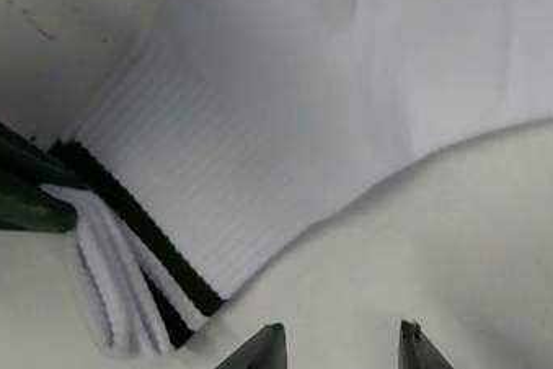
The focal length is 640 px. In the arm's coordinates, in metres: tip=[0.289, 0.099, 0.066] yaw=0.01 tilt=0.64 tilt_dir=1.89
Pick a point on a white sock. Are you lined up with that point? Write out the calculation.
White sock: pixel (354, 23)
Going straight down, the gripper lands at: (387, 272)
Gap right in the image: about -0.010 m
Gap up in the image: about 0.075 m
Image right, in the arm's axes = (cos(yaw), sin(yaw)) = (cos(0.01), sin(0.01)) = (1.000, 0.010)
Image up, in the arm's axes = (-sin(yaw), cos(yaw)) = (-0.010, 1.000)
Move = gap right * image right + gap up * image up = -0.010 * (1.000, 0.010) + 0.075 * (-0.010, 1.000) = (-0.011, 0.075) m
New position = tip + move = (0.289, 0.099) + (-0.011, 0.075) = (0.278, 0.174) m
Length of the move = sqrt((-0.011)^2 + 0.075^2) = 0.076 m
Lined up (within 0.02 m)? 0.076 >= 0.02, so no
